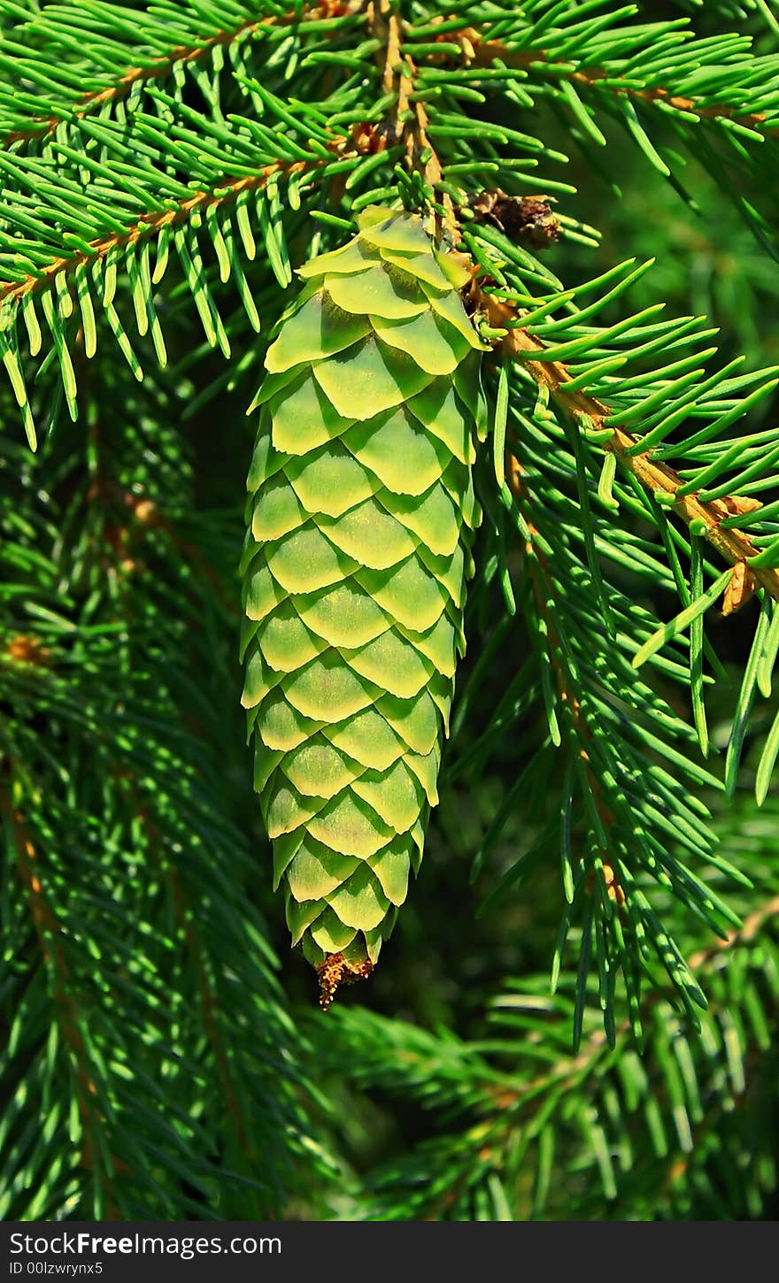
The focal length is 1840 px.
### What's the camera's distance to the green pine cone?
That's 26.4 cm.

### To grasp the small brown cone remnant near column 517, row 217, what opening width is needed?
Close to 0.7 cm.

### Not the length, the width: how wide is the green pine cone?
I'd estimate 3.2 cm.

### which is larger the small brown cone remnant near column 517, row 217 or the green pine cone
The green pine cone wins.

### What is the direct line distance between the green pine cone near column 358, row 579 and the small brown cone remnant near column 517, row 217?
Somewhere around 7.1 cm.

